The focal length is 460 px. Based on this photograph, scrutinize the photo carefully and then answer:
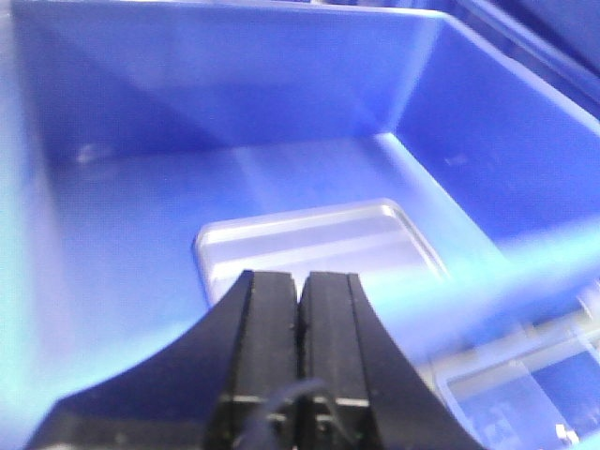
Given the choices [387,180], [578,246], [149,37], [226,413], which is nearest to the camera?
[226,413]

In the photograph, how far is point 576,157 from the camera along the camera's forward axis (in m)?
0.43

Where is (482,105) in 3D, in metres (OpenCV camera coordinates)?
(0.210, -0.107, 0.509)

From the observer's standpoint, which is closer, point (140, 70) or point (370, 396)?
point (370, 396)

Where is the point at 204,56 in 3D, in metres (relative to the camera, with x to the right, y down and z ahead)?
(-0.080, -0.139, 0.438)

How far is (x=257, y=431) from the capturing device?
71 mm

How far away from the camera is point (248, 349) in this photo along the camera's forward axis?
87mm

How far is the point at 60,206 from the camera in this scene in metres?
0.41

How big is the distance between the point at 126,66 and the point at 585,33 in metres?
0.53

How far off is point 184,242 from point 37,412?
264mm

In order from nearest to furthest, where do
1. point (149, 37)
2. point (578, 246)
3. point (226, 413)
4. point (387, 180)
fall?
1. point (226, 413)
2. point (578, 246)
3. point (149, 37)
4. point (387, 180)

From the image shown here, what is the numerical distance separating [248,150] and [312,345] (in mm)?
462

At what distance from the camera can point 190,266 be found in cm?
40.2

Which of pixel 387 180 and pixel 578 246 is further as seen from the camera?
pixel 387 180

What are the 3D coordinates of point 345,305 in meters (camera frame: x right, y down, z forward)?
(0.012, 0.022, 0.101)

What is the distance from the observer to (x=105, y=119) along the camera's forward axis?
43.6 centimetres

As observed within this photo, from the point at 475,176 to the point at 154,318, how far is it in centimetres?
37.7

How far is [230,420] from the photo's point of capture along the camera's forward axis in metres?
0.07

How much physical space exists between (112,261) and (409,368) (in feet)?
1.16

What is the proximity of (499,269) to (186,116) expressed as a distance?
0.33 metres

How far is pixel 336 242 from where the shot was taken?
0.46 m

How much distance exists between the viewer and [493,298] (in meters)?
0.27

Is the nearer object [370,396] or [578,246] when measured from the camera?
[370,396]
